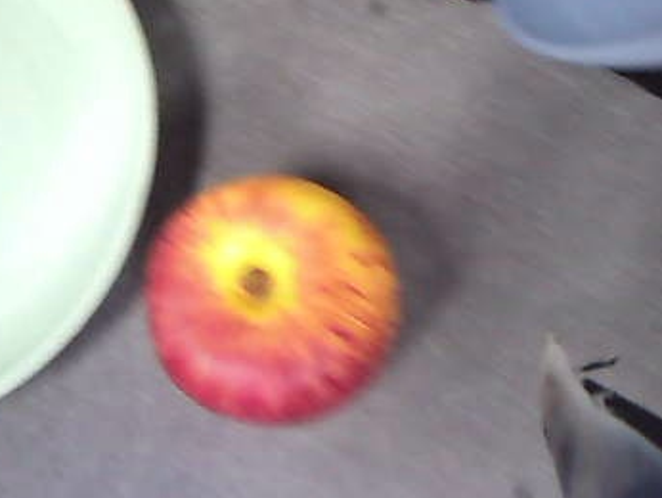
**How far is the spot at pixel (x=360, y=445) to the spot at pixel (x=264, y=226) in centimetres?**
9.1

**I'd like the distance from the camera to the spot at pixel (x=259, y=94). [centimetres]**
30.1

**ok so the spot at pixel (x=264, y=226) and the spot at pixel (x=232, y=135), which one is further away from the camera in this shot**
spot at pixel (x=232, y=135)

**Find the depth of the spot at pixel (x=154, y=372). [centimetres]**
29.1

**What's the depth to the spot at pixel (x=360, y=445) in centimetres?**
28.5

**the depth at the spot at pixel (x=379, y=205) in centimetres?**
29.4

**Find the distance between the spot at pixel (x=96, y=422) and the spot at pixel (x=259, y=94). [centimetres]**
12.6

